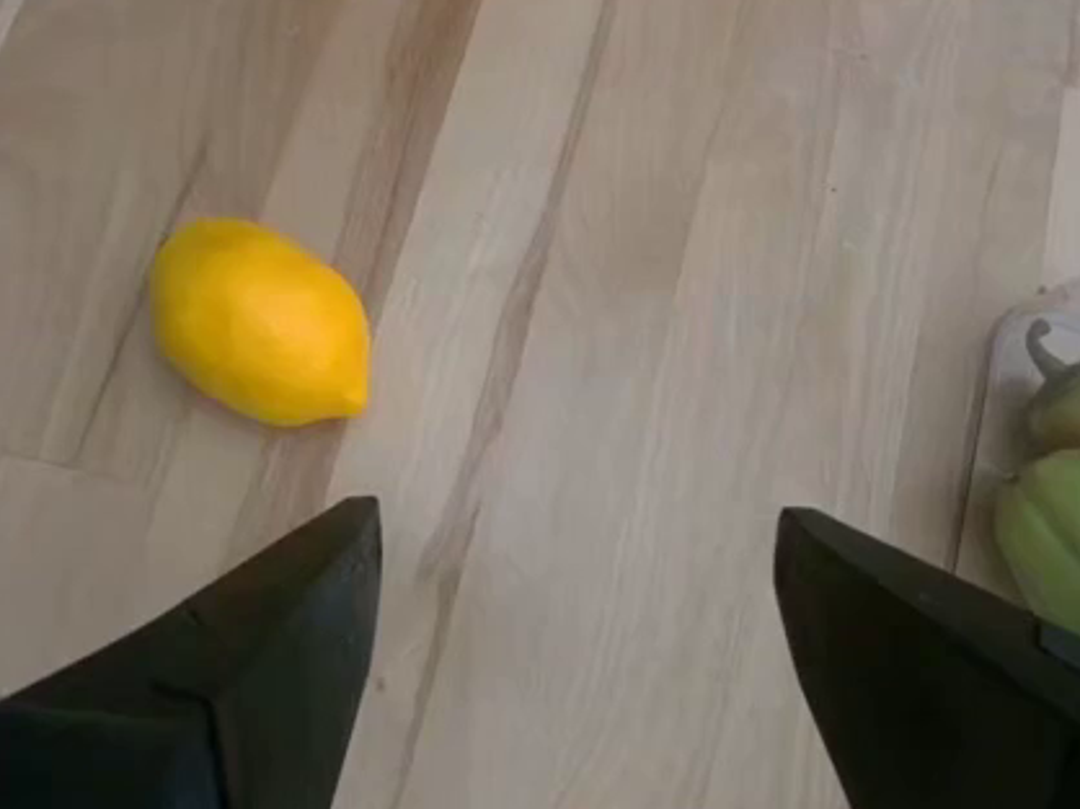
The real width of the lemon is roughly 6.4 cm.
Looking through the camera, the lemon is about 21.9 cm away.
